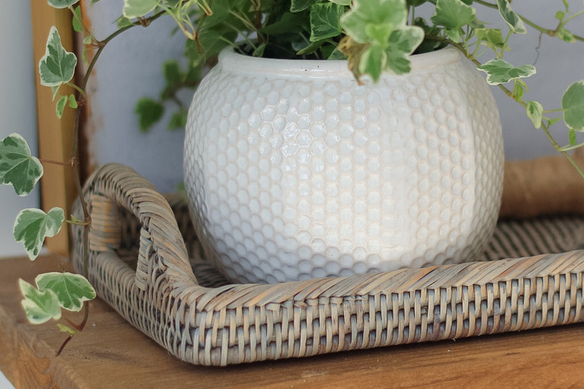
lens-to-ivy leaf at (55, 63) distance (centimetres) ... 74.3
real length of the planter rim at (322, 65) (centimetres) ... 13.6
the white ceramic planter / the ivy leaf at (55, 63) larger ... white ceramic planter
